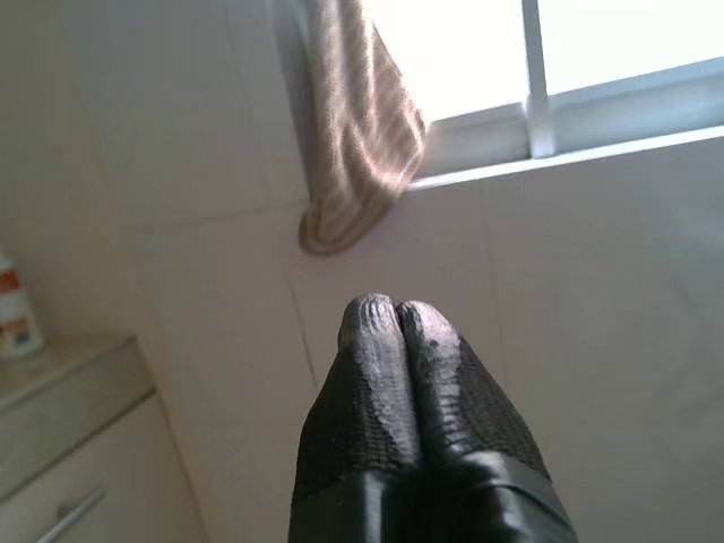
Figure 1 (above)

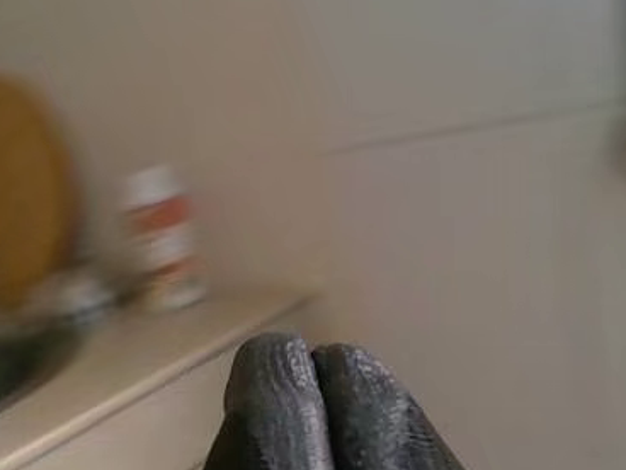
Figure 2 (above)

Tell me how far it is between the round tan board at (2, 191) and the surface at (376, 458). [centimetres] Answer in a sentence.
The round tan board at (2, 191) and the surface at (376, 458) are 86 centimeters apart.
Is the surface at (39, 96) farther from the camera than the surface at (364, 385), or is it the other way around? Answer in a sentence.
Of the surface at (39, 96) and the surface at (364, 385), the one with the larger depth is the surface at (39, 96).
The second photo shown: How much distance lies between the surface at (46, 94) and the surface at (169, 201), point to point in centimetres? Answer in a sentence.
The 3D distance between the surface at (46, 94) and the surface at (169, 201) comes to 25 centimeters.
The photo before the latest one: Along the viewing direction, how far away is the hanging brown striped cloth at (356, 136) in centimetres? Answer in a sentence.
Measured from the camera, the hanging brown striped cloth at (356, 136) is 39 centimeters away.
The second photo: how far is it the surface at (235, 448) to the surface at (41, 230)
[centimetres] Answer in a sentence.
The direct distance between the surface at (235, 448) and the surface at (41, 230) works out to 80 centimeters.
